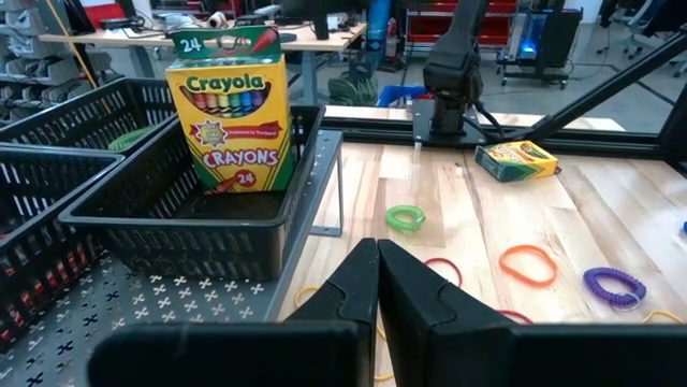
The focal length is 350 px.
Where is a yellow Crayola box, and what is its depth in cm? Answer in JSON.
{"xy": [228, 75], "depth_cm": 21.9}
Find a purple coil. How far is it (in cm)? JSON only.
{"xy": [620, 300], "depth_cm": 34.2}
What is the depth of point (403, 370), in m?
0.077
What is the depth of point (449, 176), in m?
0.547
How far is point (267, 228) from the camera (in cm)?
16.3
